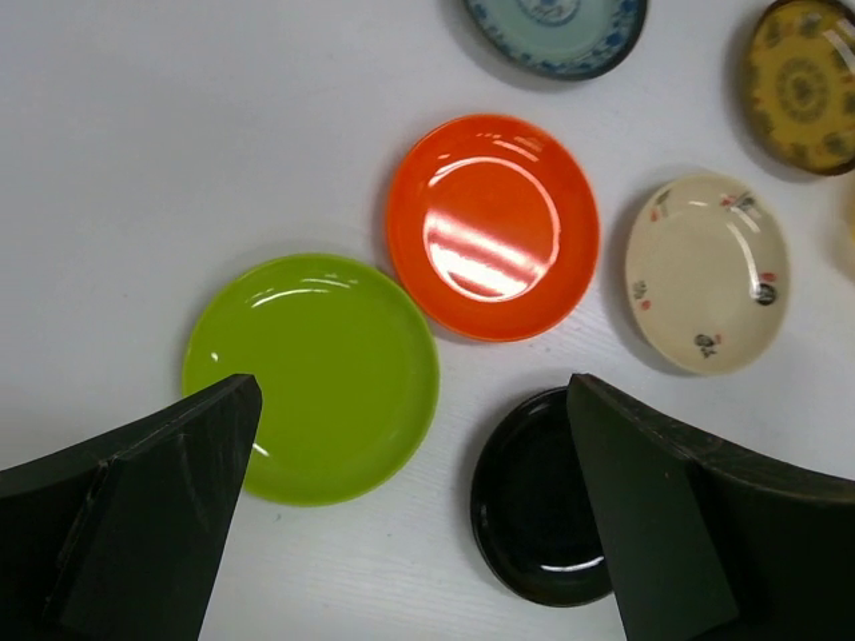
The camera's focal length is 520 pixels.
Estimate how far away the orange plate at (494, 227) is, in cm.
34.6
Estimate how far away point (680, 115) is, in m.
0.40
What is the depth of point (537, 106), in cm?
36.9
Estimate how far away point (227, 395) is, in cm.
12.7
